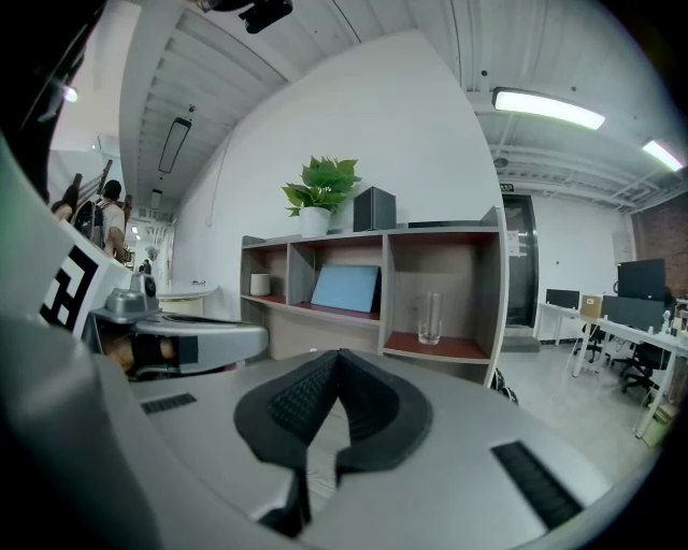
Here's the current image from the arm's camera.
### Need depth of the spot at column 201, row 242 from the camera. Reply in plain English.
I'd say 1394 mm.

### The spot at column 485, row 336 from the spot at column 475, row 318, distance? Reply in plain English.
Roughly 80 mm in a straight line.

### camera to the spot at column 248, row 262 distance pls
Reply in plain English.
Estimated at 671 mm.

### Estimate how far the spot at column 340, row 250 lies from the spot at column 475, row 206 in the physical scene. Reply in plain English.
About 449 mm, straight-line.

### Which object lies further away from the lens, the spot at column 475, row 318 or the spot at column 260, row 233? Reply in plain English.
That would be the spot at column 260, row 233.

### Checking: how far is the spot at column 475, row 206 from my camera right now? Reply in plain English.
That's 364 mm.

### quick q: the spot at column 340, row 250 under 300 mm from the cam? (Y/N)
N

